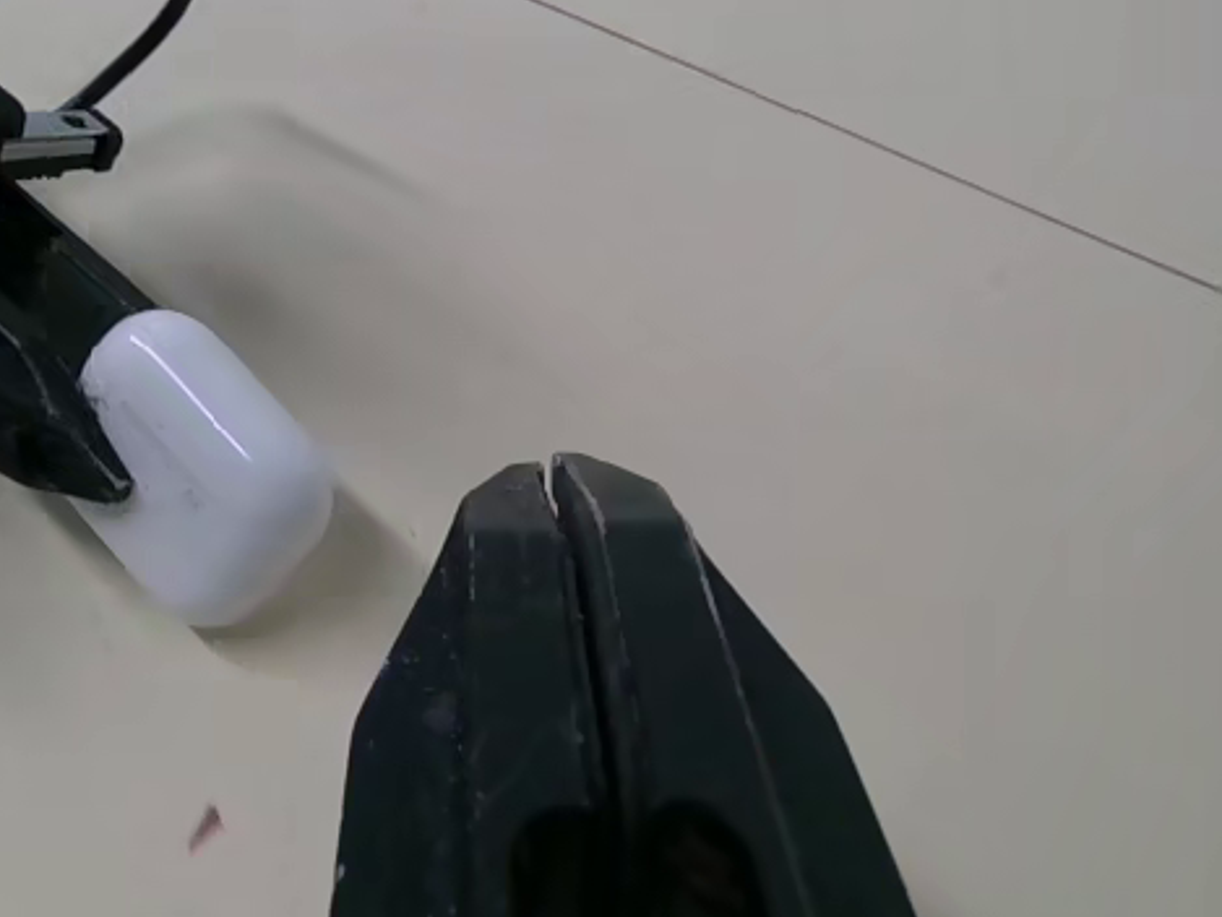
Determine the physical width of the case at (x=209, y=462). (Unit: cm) about 5 cm
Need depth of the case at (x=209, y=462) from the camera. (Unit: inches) about 7 in
